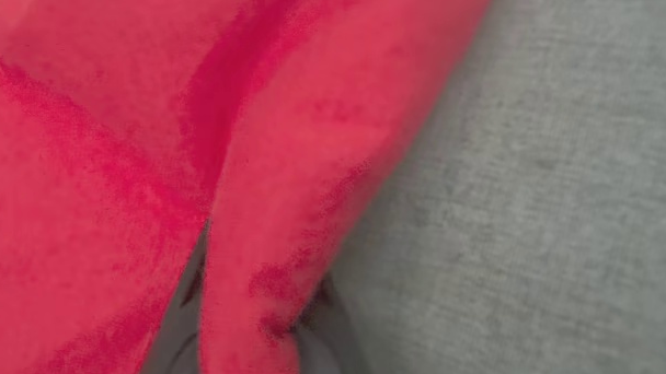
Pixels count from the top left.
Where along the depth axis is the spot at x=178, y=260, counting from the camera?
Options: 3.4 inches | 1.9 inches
3.4 inches
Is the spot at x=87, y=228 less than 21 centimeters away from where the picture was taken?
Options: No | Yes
Yes
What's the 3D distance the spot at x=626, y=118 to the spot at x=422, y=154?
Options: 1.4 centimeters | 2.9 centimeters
2.9 centimeters
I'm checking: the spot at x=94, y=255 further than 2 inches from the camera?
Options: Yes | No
Yes
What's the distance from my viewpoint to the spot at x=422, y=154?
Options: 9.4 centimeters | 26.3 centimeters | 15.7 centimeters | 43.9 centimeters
9.4 centimeters
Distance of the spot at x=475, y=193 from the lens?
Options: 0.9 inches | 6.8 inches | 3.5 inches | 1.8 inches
3.5 inches
